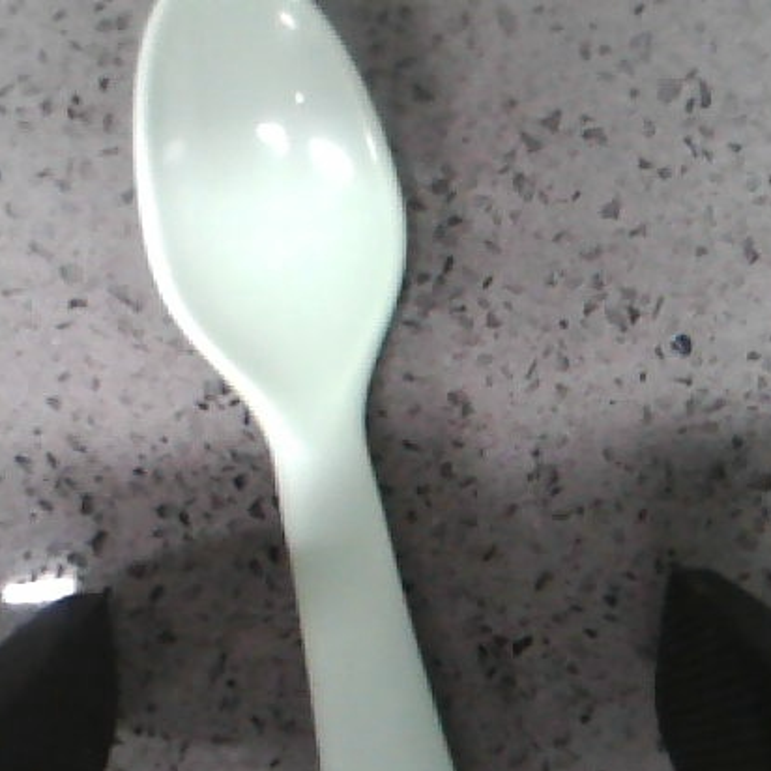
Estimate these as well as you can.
For the pale mint-green spoon @ (x=292, y=262), give the up-or-down offset from the gripper's boresight in the wrist image.
A correction of 46 mm up.
For alignment with the pale mint-green spoon @ (x=292, y=262), is a rightward move of the end effector required? Reply YES or NO.
NO
